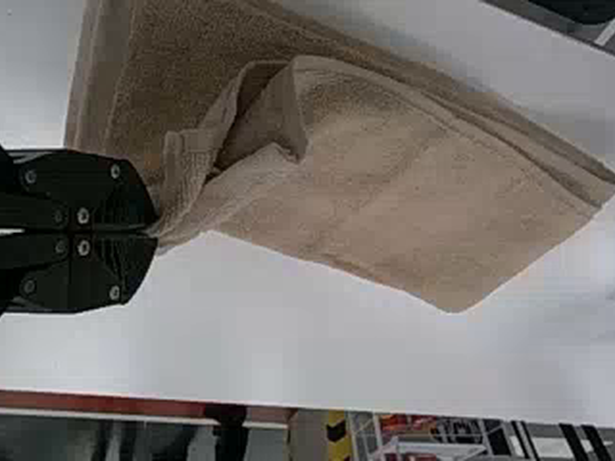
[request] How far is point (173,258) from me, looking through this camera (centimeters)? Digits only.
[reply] 37.9
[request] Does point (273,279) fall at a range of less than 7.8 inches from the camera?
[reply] no
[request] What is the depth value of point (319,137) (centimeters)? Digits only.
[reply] 28.3
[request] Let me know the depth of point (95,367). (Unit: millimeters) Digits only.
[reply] 523
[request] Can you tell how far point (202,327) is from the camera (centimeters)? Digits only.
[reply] 47.0
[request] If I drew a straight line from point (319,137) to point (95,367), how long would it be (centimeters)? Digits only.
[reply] 43.9
